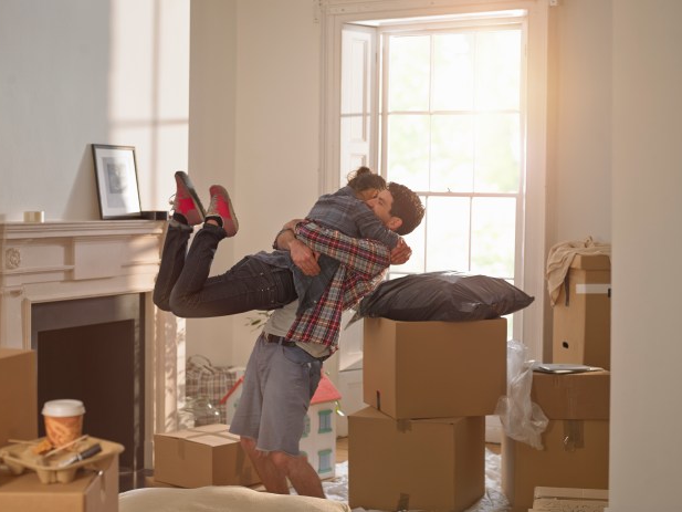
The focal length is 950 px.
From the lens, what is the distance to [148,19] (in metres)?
4.48

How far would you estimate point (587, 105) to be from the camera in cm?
474

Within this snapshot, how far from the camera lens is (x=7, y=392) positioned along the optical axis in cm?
184

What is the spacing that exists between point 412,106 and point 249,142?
0.97 metres

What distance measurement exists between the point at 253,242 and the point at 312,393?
7.09 feet

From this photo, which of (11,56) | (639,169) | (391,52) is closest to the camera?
(639,169)

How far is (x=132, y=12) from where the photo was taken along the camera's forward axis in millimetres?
4368

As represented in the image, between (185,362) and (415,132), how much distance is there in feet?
5.99

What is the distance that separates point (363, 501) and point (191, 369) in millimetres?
1625

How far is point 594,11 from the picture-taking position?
4.68 meters

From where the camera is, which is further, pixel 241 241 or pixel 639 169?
pixel 241 241

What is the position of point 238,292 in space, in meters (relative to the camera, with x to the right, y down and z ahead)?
(-0.34, 0.12, 3.11)

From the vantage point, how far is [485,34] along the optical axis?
5241mm

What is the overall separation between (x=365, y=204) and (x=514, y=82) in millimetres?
2206

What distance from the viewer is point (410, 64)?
5.37 meters

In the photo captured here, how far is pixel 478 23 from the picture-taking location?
520cm

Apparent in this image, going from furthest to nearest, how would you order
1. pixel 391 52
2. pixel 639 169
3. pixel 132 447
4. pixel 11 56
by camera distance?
1. pixel 391 52
2. pixel 132 447
3. pixel 11 56
4. pixel 639 169

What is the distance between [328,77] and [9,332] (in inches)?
94.1

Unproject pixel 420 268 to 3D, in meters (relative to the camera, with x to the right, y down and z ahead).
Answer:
(0.46, 0.07, 5.42)

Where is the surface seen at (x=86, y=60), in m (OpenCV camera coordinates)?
(-1.09, -0.84, 4.07)

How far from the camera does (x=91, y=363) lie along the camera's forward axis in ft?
14.8

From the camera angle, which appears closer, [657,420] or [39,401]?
[657,420]

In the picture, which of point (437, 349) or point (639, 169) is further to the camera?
point (437, 349)
